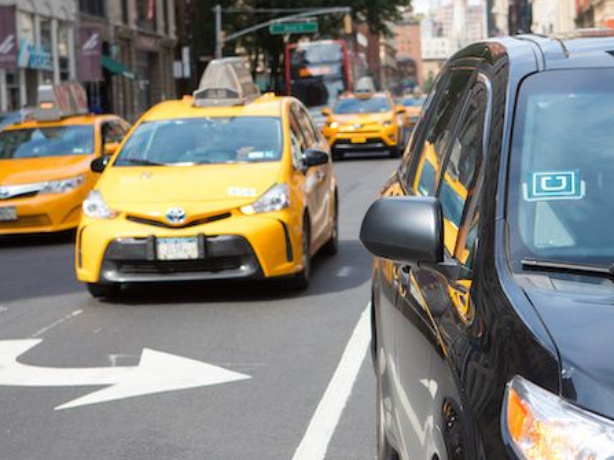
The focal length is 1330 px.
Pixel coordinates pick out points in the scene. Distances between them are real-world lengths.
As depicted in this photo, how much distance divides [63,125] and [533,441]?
1503cm

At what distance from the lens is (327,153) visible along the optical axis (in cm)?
1215

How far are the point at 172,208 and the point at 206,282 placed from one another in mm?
1376

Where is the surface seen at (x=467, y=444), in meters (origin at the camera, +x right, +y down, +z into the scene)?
(0.34, 0.45, 2.78)

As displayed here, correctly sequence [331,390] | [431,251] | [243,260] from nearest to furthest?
[431,251], [331,390], [243,260]

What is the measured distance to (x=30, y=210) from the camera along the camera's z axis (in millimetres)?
14811

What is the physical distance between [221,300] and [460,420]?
7573 mm

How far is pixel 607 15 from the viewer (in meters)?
51.1

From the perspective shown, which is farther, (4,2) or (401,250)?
(4,2)

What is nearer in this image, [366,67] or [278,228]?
[278,228]

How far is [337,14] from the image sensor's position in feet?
237

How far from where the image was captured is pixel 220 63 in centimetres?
1332

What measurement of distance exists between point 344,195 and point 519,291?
18495 millimetres

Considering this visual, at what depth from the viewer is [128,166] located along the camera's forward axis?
1105 cm

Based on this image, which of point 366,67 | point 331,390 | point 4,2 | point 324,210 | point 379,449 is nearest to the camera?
point 379,449

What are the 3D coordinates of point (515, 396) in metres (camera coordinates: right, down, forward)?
(0.41, 0.33, 2.62)

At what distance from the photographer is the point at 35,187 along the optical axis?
15.1 m

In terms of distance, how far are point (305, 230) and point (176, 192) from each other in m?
1.20

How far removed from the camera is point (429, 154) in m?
4.65

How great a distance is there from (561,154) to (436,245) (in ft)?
1.40

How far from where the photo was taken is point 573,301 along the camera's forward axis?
112 inches

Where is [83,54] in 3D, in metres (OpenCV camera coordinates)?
(-8.74, -6.87, 52.24)

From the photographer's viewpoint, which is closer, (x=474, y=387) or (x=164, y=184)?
(x=474, y=387)
